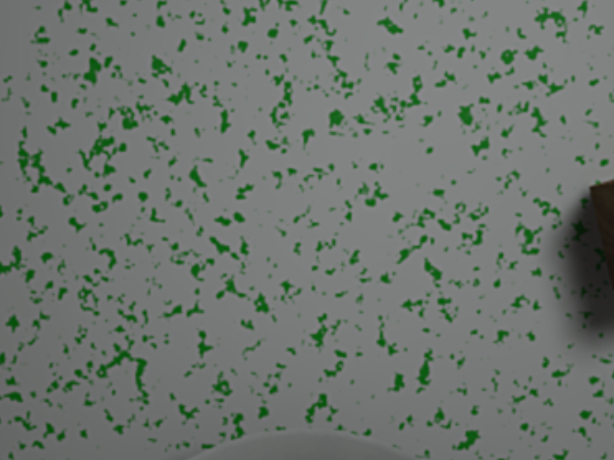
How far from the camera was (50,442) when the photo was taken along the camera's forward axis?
234 mm

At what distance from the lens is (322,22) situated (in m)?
0.245

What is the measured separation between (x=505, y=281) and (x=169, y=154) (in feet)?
0.463

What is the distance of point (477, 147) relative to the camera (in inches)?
9.89

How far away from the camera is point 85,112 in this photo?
0.236 metres

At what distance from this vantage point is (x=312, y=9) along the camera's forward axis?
0.245 m

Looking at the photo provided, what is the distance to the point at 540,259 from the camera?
9.99 inches

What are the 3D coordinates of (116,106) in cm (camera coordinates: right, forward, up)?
(-7.4, 23.7, 4.8)

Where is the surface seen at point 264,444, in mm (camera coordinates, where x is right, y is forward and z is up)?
(-15, 221, -79)

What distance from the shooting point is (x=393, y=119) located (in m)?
0.248

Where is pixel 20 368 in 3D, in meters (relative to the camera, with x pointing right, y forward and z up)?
(-0.115, 0.233, -0.055)

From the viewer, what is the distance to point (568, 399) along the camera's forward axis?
255mm

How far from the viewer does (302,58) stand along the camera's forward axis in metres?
0.244
